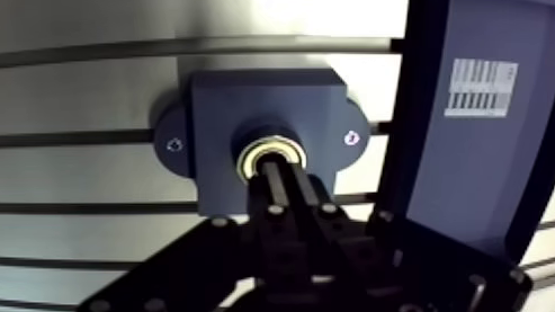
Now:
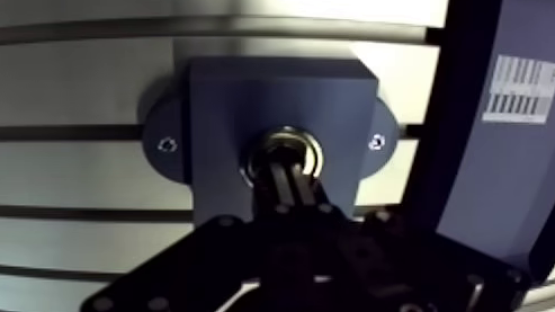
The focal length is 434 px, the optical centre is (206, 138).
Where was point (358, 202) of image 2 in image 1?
[337, 191]
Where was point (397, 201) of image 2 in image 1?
[375, 189]
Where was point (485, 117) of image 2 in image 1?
[447, 113]
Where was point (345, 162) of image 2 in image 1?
[324, 157]
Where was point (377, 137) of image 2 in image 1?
[352, 134]
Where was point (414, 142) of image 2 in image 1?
[385, 137]
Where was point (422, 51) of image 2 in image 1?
[387, 58]
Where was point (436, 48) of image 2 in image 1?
[398, 56]
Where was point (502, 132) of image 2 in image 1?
[465, 125]
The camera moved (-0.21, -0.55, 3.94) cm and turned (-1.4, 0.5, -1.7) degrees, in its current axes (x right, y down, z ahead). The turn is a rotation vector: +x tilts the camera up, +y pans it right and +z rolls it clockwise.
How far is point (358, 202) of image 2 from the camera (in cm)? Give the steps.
In image 1: (337, 191)
Lens distortion: too large to triangulate
Depth by eye ≈ 21.8 cm
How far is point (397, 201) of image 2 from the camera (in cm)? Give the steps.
In image 1: (375, 189)
Lens distortion: too large to triangulate
Depth by eye ≈ 21.9 cm
